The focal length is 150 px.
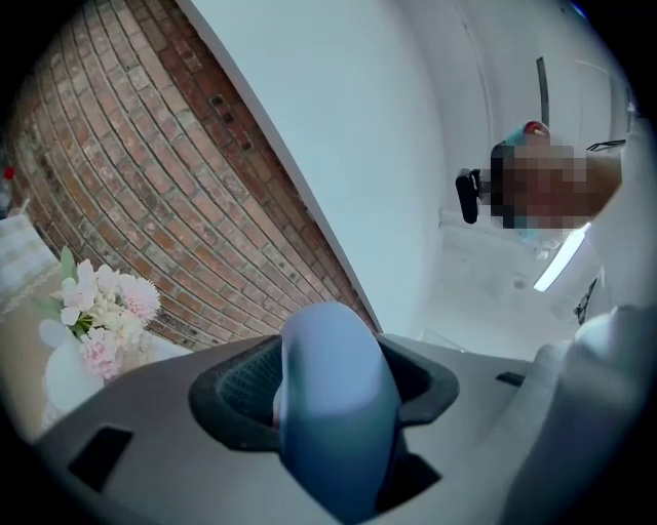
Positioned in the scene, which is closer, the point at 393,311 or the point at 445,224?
the point at 393,311

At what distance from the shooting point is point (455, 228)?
160.3 centimetres

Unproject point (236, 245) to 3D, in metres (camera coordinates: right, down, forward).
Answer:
(-0.351, -0.064, 0.532)

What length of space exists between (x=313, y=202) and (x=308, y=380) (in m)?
0.555

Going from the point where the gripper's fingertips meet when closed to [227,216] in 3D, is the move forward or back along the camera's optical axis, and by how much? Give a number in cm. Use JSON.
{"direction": "forward", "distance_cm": 37.0}

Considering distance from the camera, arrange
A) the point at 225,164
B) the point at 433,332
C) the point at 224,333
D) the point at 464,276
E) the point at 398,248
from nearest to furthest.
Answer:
the point at 225,164 → the point at 224,333 → the point at 398,248 → the point at 464,276 → the point at 433,332

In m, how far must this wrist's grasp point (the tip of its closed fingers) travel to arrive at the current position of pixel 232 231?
0.563

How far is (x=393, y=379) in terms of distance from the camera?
0.080 metres

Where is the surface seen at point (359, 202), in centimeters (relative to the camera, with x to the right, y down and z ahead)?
(13.3, -26.5, 64.9)

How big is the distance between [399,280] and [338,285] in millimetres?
537

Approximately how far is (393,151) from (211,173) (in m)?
0.850

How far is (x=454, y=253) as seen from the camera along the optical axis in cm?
182.1

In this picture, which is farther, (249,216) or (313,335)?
(249,216)

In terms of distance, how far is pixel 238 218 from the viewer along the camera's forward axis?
0.509 metres

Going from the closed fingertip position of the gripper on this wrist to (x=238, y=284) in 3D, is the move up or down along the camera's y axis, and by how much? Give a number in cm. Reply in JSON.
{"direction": "down", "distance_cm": 3.7}

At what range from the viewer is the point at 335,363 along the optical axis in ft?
0.276

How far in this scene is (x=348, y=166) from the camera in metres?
0.551

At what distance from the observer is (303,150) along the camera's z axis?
16.86 inches

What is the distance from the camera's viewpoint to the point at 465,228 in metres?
1.473

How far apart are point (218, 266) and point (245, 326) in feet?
1.073

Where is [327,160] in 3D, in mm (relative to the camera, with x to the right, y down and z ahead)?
(-6, -362, 491)

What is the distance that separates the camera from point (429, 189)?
1143 millimetres

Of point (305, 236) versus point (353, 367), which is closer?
point (353, 367)

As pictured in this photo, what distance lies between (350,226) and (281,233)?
0.976 ft

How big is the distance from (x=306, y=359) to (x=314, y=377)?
0.044ft

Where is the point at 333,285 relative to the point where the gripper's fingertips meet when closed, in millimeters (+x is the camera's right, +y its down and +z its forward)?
(14, 93, 854)

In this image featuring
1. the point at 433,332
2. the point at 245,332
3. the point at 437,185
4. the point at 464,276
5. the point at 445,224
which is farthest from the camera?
the point at 433,332
